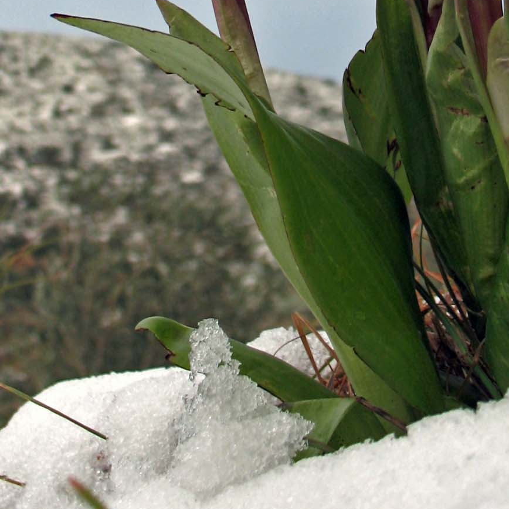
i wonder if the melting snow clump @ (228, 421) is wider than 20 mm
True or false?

true

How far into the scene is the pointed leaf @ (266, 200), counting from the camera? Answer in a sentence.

It's about 618 mm away.

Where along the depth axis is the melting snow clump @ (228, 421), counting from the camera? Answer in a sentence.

I'd estimate 591 mm.

